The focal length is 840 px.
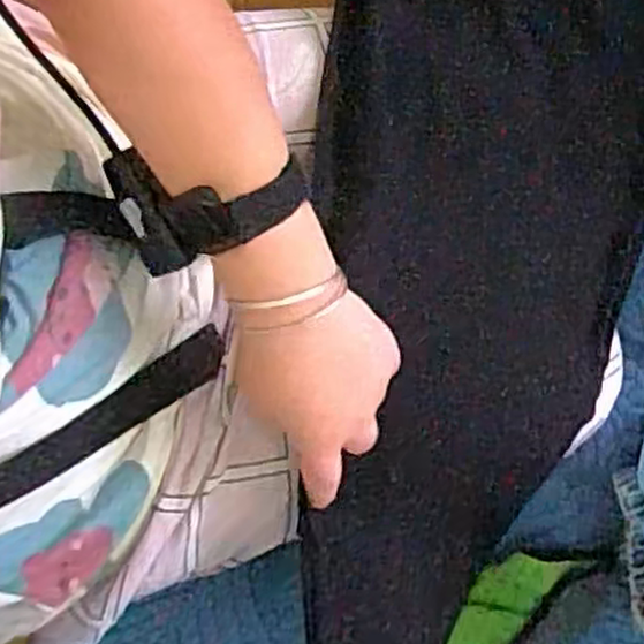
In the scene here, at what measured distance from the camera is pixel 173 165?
400 millimetres

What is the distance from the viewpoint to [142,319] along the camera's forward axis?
50.5cm

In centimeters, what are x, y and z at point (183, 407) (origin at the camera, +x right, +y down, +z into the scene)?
(-8.1, 4.8, 55.3)

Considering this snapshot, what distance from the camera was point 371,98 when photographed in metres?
0.59

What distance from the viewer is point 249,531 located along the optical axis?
57.2 cm

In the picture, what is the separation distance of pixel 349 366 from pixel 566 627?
33.9 centimetres

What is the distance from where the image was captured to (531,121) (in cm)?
57.5

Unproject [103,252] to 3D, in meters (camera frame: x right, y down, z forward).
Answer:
(-0.114, -0.040, 0.471)

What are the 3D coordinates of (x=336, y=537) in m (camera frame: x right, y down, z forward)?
(0.015, 0.146, 0.635)

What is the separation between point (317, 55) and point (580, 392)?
0.30 meters

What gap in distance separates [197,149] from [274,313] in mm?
99

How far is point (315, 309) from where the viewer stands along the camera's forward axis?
44.5cm

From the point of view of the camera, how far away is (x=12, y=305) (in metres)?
0.44

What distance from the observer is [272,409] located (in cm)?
49.6

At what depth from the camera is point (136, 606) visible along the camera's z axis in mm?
620

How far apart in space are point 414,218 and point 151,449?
0.23 m

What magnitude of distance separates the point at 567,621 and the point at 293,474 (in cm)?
27.6
